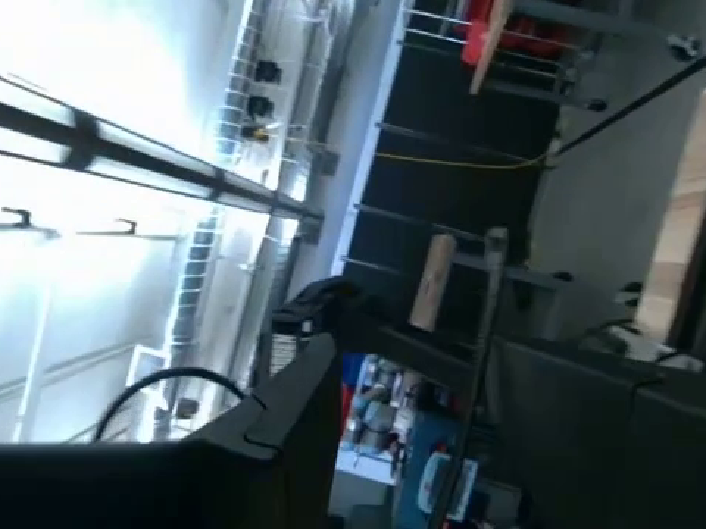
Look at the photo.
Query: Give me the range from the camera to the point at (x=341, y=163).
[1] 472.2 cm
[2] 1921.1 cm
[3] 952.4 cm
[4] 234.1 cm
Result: [1]
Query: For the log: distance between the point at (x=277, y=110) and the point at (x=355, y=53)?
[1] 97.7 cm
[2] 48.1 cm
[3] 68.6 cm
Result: [1]
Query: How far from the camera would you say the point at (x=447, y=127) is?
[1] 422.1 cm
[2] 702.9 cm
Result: [1]
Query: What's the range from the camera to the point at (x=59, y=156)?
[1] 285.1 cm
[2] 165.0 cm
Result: [2]
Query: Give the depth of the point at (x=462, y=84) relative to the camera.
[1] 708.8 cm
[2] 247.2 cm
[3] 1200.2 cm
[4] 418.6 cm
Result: [4]
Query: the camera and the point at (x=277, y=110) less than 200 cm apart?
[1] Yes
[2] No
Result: [2]
